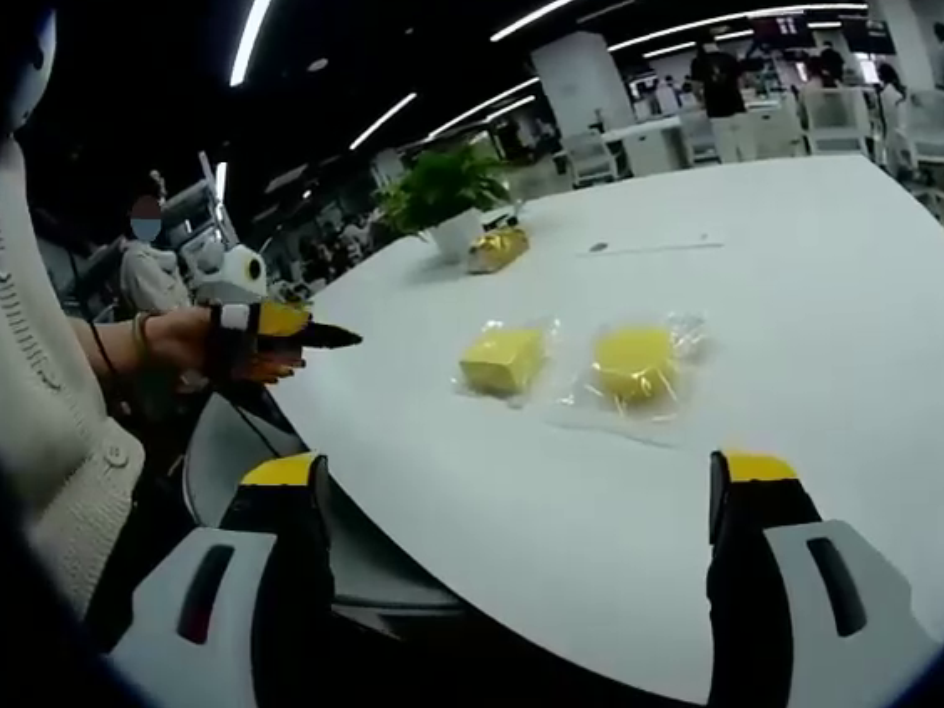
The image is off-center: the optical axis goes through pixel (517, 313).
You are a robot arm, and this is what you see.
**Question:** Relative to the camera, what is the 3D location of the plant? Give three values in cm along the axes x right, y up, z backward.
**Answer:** (-19.3, 28.7, -89.7)

